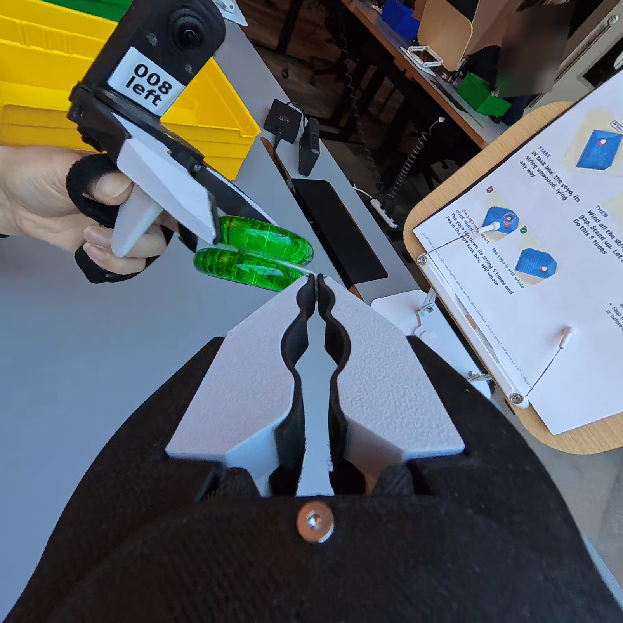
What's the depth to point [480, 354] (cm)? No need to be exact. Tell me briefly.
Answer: Depth: 36 centimetres.
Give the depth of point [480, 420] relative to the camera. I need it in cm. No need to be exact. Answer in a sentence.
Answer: It's 7 centimetres away.
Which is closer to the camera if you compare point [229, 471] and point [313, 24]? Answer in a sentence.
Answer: The nearer one is point [229, 471].
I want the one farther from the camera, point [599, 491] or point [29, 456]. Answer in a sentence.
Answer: The farther one is point [599, 491].
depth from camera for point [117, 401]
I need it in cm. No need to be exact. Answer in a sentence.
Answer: I'd say 30 centimetres.
